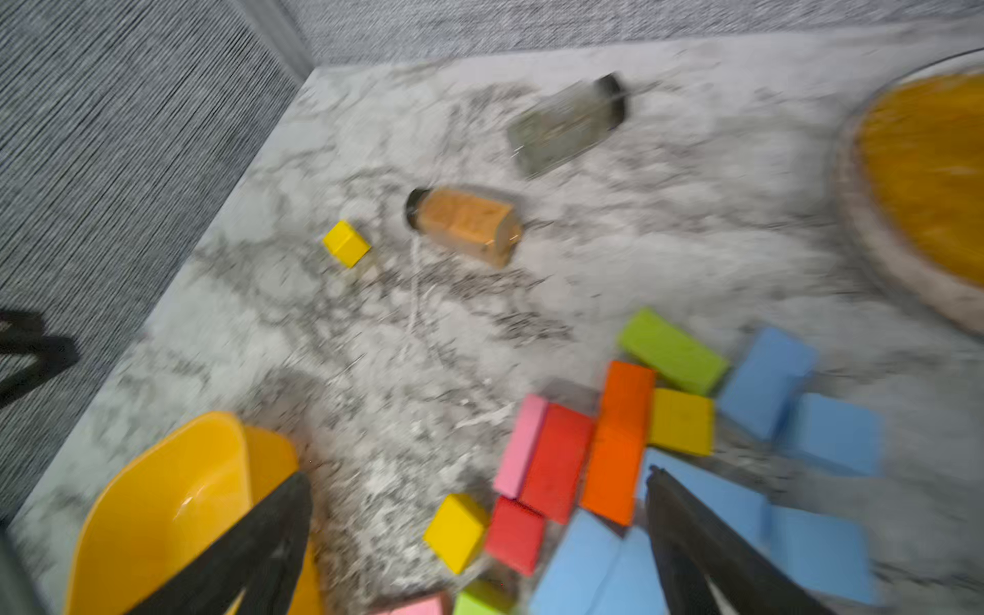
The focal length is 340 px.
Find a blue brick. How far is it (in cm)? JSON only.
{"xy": [818, 545], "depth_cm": 17.0}
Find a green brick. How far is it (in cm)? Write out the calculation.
Position in the image: (688, 364)
Edge pixels: (660, 372), (685, 333)
Size in the image = √((685 − 660)² + (372 − 333)²) = 46 px
Actual size ≈ 3.1 cm
Depth = focal length × actual size / size in the image = 340 × 3.1 / 46 = 22.9 cm
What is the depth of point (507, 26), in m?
0.443
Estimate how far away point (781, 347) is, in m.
0.213
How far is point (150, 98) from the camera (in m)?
0.502
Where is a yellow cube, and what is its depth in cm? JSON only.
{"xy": [456, 532], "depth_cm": 21.6}
